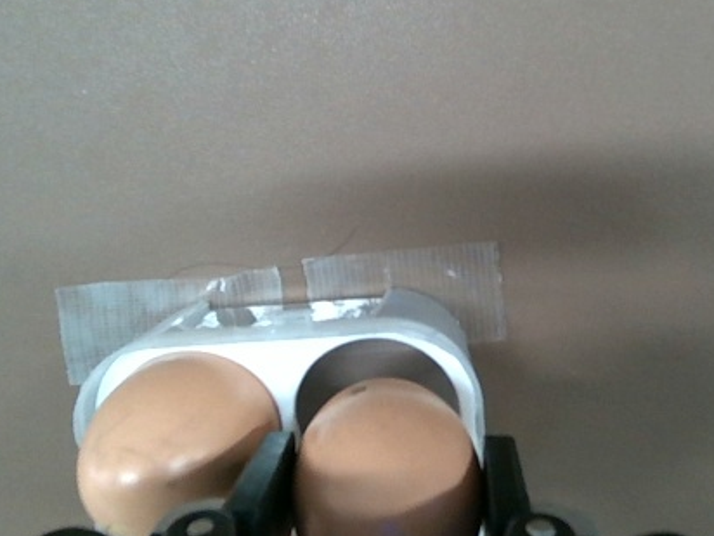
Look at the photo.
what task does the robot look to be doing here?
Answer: It seems to be picking an egg from the holder or placing one into it.
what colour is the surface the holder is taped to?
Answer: Greyish brown
Say how far the egg at (x=387, y=490) is from the whitish tray at (x=447, y=339). Give it in mm. Just the number.
Answer: 47
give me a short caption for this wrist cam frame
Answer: Gripper at an egg holder
the depth at the whitish tray at (x=447, y=339), in mm? Just the number.
Answer: 168
